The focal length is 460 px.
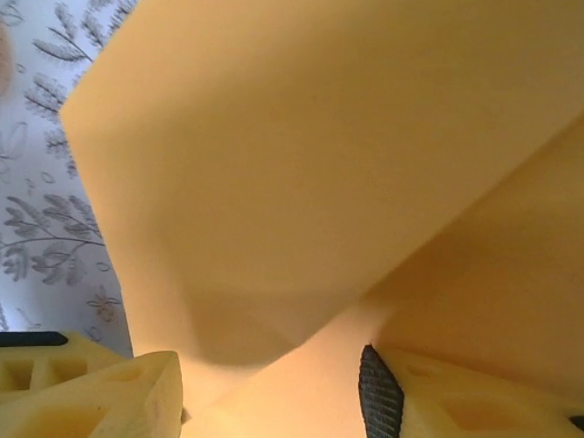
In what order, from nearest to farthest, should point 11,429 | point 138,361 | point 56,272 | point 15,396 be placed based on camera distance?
point 11,429 < point 138,361 < point 15,396 < point 56,272

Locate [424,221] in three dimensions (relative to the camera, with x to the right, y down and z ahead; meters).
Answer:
(0.024, 0.000, 0.082)

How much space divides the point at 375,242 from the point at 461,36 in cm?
3.8

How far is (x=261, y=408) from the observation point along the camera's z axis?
117 millimetres

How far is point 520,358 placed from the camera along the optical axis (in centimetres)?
8.4

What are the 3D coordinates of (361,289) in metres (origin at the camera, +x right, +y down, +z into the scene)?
(0.014, 0.014, 0.092)

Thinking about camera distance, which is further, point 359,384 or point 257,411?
point 257,411

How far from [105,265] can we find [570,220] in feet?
0.421

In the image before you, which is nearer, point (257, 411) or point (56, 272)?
point (257, 411)

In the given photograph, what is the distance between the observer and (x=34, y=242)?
0.169 metres

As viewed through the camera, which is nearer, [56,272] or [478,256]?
[478,256]

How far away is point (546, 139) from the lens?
0.070 meters

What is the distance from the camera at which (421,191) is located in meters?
0.080

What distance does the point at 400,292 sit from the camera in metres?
0.089

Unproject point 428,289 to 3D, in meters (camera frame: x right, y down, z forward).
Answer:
(0.025, 0.013, 0.087)

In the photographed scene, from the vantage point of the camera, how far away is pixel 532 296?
0.261 feet

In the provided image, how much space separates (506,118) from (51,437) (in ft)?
0.279

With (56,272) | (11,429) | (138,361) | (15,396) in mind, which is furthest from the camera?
(56,272)

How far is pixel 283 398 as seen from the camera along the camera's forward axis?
11.2 centimetres

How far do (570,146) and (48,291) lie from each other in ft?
0.578

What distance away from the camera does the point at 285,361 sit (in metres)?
0.106

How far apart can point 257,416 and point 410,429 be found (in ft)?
0.198
